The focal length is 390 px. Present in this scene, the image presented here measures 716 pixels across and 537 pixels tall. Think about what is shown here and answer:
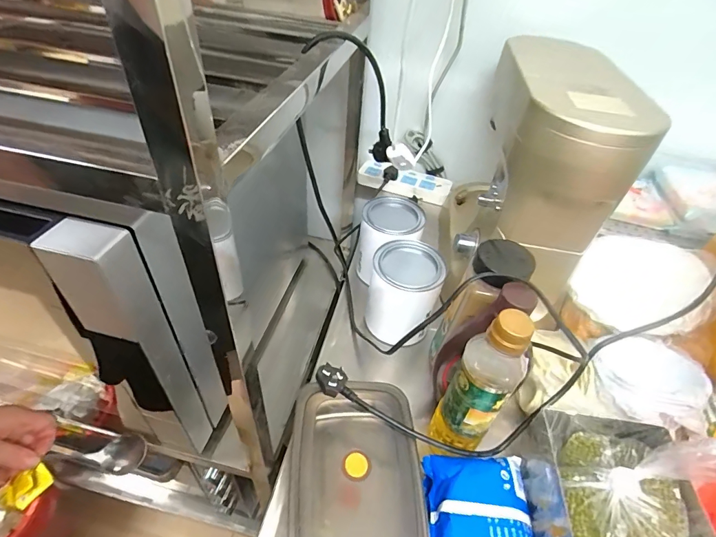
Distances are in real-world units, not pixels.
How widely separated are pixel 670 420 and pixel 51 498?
48.84 inches

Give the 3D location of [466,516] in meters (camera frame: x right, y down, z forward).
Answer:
(0.105, 0.240, 0.374)

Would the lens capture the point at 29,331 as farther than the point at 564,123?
Yes

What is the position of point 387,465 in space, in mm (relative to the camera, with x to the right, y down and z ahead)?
(38, 253, 496)

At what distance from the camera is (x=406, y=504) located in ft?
1.273

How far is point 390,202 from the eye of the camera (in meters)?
0.634

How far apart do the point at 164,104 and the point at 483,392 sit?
33.2cm

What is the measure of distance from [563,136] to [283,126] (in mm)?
644

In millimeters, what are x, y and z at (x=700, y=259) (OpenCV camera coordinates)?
(464, -12, 522)

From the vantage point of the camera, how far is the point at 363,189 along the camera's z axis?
94.6 centimetres

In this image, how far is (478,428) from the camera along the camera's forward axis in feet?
1.289

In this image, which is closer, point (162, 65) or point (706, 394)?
point (162, 65)

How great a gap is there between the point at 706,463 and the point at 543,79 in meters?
0.575

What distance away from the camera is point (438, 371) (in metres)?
0.477

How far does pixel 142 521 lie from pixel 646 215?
1.427 m

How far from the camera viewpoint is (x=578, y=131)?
1.231ft

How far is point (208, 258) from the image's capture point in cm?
29.2

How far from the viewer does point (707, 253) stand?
0.533m

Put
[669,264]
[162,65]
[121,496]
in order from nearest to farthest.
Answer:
1. [162,65]
2. [669,264]
3. [121,496]

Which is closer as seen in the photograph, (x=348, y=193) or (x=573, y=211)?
(x=573, y=211)

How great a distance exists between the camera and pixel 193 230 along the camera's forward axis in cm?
27.4

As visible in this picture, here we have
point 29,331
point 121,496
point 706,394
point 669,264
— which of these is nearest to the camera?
point 706,394

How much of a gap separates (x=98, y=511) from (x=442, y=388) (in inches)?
46.21
